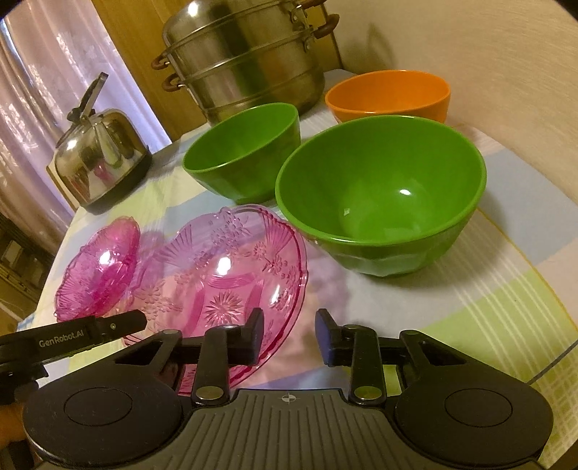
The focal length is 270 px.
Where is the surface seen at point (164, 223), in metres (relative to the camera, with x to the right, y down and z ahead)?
(-0.187, -0.039, 0.383)

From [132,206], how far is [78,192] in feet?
0.59

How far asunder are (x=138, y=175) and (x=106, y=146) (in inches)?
4.76

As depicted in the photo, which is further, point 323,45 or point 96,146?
point 323,45

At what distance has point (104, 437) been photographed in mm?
35

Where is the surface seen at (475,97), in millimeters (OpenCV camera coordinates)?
(257, -207, 257)

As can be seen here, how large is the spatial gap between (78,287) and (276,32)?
509 millimetres

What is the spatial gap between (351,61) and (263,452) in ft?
2.45

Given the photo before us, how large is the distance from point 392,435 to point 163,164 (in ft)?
2.12

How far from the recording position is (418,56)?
0.32 meters

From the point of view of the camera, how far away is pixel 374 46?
0.42 m

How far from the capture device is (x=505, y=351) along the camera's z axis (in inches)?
5.10

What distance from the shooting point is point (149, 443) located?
1.45 inches

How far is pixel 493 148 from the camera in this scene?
24.8 cm

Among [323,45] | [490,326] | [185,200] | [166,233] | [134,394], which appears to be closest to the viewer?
[134,394]

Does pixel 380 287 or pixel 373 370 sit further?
pixel 380 287

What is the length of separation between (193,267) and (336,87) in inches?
10.88

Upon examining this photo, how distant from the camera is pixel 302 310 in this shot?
0.21 metres

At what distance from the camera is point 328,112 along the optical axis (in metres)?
0.43

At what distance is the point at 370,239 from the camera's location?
0.22m

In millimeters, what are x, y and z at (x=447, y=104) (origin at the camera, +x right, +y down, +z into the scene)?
(169, -152, 218)

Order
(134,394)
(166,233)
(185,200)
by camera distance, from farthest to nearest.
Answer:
(185,200) > (166,233) > (134,394)
